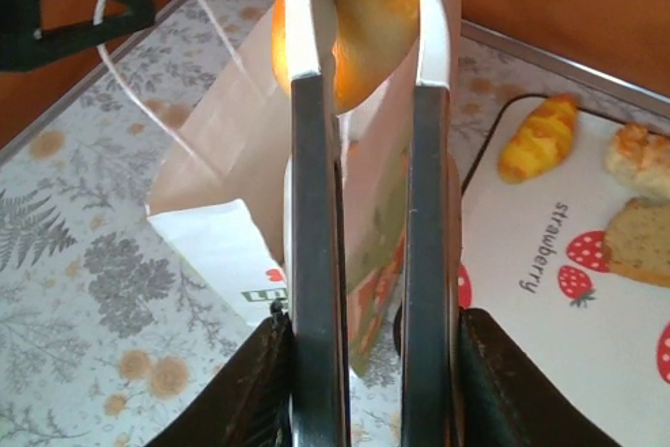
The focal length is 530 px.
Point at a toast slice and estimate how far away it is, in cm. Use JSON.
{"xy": [669, 245], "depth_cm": 50.6}
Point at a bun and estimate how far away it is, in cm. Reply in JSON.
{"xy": [665, 163], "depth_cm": 53.5}
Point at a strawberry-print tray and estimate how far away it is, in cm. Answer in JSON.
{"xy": [563, 279], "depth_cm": 52.7}
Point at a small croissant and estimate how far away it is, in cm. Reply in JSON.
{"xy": [538, 137], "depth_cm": 57.1}
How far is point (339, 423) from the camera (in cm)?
8.1
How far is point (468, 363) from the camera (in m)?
0.077
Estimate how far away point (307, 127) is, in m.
0.100
